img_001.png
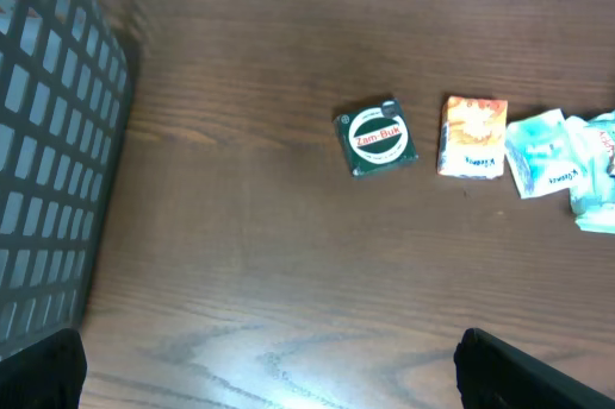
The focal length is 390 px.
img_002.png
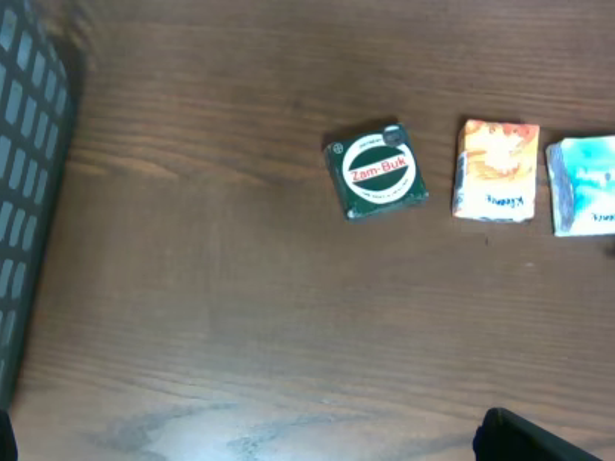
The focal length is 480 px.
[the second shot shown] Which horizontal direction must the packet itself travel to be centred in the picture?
Left.
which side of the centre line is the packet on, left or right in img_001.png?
Right.
